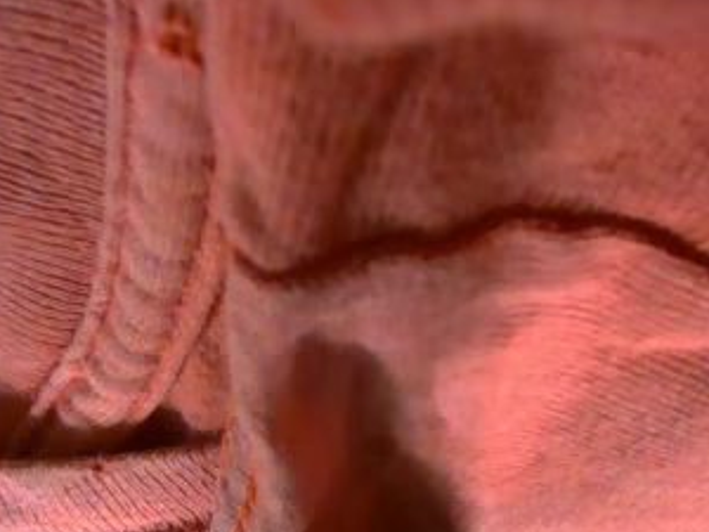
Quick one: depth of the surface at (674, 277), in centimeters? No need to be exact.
5
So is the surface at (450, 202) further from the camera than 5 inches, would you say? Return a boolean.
false
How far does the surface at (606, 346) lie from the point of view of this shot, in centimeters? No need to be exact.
6
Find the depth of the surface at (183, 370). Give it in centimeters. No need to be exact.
8
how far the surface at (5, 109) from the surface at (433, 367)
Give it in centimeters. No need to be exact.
4
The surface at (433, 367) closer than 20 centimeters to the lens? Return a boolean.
true
